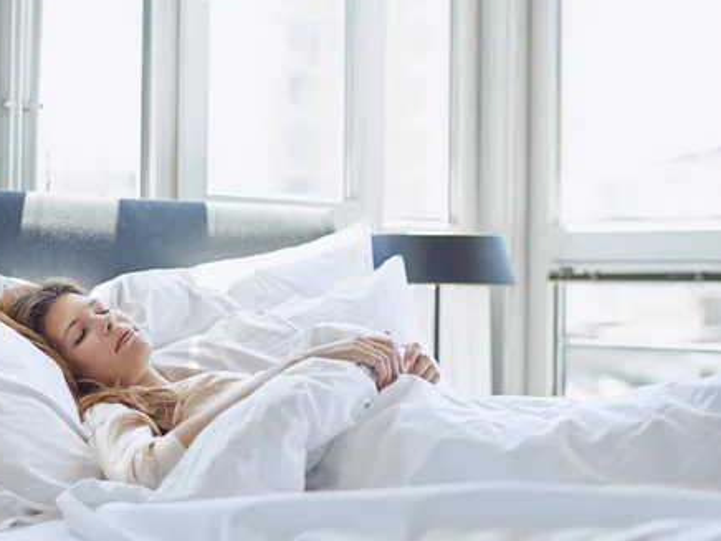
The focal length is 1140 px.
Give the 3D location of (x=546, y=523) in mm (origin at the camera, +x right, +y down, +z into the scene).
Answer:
(202, 276, 1242)

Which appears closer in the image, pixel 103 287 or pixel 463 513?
pixel 463 513

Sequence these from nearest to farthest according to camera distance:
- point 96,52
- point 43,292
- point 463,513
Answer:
point 463,513, point 43,292, point 96,52

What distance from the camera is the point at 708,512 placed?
48.5 inches

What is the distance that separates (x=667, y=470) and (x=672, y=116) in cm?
261

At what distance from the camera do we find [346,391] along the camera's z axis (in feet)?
5.19

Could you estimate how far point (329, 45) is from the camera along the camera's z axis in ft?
12.1

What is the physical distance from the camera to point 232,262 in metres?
2.62

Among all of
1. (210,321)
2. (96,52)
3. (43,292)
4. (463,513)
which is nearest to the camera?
(463,513)

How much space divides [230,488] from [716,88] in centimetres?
277

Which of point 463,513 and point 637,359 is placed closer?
point 463,513

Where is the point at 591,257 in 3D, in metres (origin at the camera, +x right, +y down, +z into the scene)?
(0.79, -0.04, 3.93)

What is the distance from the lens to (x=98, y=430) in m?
1.78

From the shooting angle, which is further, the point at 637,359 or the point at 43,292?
the point at 637,359

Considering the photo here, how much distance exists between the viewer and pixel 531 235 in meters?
4.08

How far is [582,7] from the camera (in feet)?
13.2

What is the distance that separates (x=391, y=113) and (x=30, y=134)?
4.67ft

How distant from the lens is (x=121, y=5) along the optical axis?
10.0 feet

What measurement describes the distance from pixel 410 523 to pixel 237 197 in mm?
2185

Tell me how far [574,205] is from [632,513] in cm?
285

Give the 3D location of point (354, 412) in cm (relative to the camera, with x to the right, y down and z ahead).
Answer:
(-1, 20, 161)

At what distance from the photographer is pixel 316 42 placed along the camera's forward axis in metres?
3.64

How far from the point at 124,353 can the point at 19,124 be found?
1.08m
